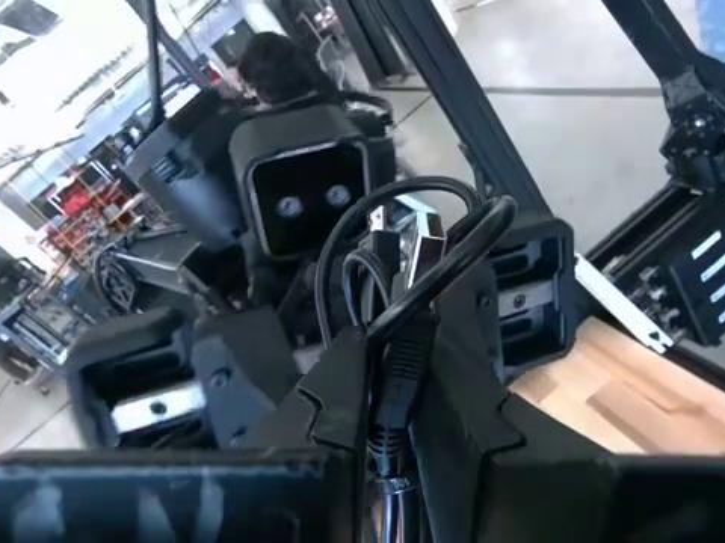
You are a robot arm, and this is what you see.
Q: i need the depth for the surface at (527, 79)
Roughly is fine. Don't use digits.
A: three hundred sixty-seven centimetres
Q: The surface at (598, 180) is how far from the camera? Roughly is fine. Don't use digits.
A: two hundred forty-six centimetres
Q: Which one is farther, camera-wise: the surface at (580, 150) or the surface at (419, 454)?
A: the surface at (580, 150)
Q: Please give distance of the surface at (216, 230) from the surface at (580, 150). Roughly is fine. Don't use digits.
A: two hundred ninety-one centimetres
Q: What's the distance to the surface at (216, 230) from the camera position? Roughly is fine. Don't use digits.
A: twenty-three centimetres
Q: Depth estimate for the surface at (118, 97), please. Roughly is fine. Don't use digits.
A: four hundred sixty-nine centimetres
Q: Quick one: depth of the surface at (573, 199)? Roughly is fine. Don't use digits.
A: two hundred forty-seven centimetres
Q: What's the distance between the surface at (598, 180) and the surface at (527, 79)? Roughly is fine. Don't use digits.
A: one hundred fifty-five centimetres
